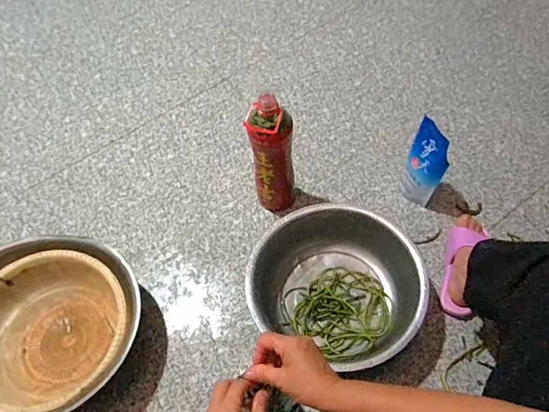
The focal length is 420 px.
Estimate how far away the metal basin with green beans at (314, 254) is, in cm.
85.3
